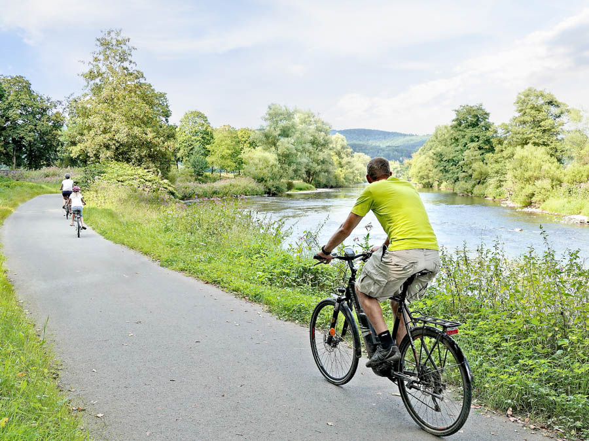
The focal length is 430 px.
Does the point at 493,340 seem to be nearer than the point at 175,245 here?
Yes

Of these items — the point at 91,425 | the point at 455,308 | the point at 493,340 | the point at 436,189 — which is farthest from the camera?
the point at 436,189

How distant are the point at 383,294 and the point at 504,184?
46139 mm

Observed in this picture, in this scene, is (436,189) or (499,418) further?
(436,189)

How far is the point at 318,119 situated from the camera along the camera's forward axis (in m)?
76.9

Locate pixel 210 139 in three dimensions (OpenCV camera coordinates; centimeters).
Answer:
(-1449, -1398, 7388)

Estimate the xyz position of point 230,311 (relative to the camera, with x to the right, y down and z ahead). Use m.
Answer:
(-0.96, 1.36, 6.36)

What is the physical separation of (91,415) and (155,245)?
8019mm

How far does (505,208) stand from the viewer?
118 ft

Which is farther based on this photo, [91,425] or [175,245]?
[175,245]

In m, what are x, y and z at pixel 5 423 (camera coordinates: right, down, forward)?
(-1.86, 1.31, 2.76)

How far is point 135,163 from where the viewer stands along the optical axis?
30.5m

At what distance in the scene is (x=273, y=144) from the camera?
201 ft

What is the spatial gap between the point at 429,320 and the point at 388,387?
4.11ft

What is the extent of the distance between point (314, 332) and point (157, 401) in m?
1.63

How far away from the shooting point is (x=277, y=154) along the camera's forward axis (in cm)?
5809

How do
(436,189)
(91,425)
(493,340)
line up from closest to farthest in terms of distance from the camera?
1. (91,425)
2. (493,340)
3. (436,189)

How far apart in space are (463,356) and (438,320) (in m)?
0.28

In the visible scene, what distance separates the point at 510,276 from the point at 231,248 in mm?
6079

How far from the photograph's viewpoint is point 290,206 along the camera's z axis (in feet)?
113

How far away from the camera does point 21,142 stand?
54.9 m

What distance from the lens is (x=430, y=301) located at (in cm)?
628

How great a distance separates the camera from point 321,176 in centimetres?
7069
